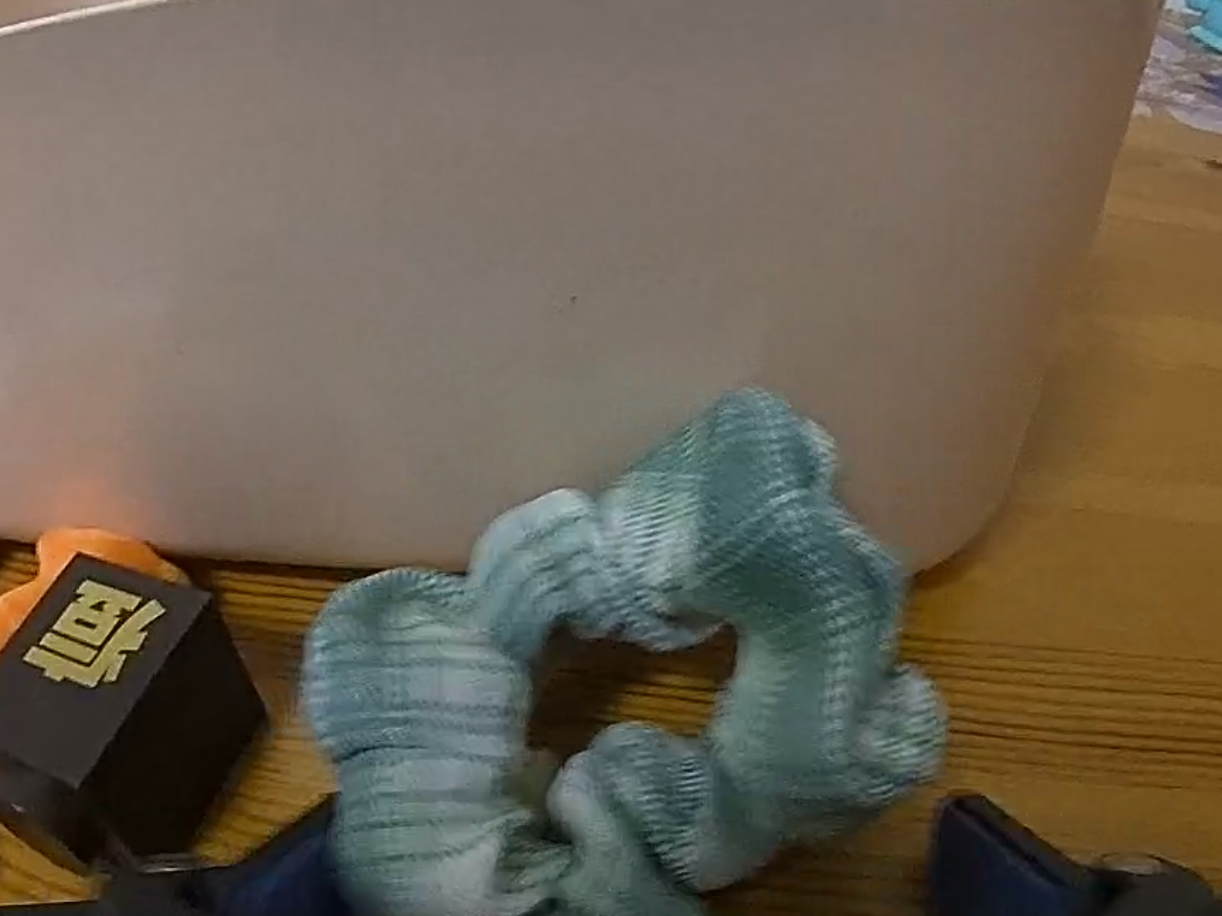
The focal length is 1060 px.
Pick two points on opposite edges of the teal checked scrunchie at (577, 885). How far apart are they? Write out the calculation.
Real size ≈ 5.9 cm
Edge pixels: (511, 510), (703, 891)
Apparent size = √((703 - 511)² + (891 - 510)²) = 427 px
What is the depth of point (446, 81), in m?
0.117
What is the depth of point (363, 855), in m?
0.127
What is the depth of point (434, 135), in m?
0.123
